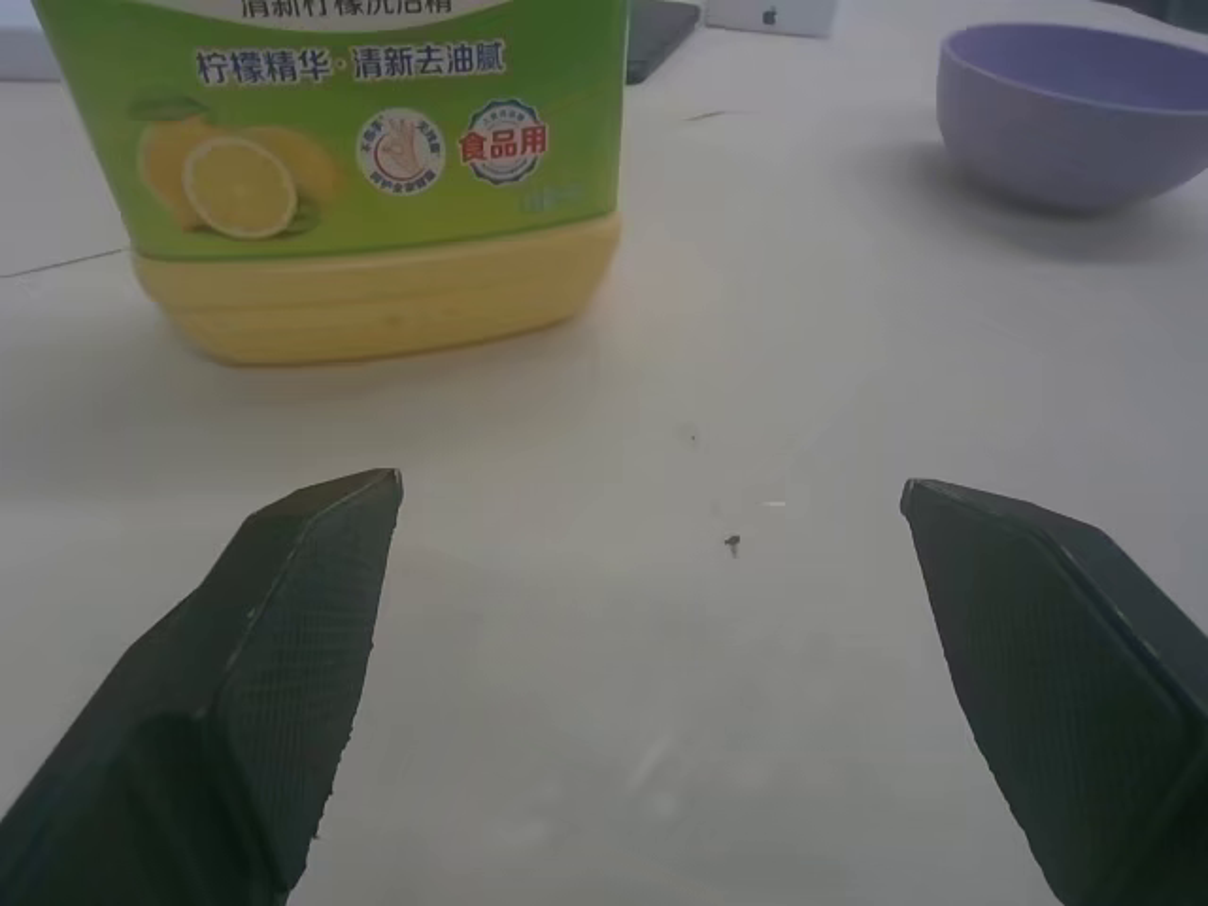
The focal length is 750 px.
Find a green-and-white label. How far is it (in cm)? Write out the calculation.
Position in the image: (359, 117)
Opposite edges: (89, 129), (620, 129)
Apparent size = 620 - 89 = 531 px
True size ≈ 12.7 cm
Distance from the camera = focal length × true size / apparent size = 750 × 12.7 / 531 = 17.9 cm
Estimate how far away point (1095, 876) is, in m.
0.064
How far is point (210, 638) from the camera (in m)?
0.061
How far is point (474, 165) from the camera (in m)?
0.191
